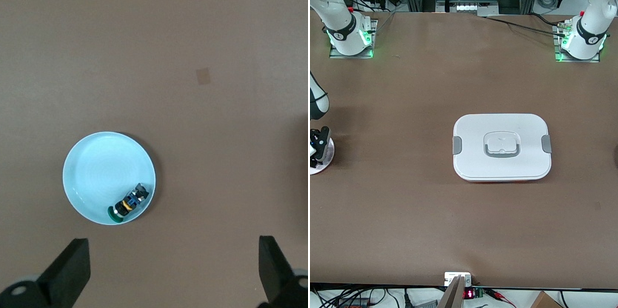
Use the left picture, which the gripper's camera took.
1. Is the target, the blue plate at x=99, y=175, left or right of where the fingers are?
Left.
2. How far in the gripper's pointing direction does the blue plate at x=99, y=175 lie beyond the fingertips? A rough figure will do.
Approx. 0.41 meters.
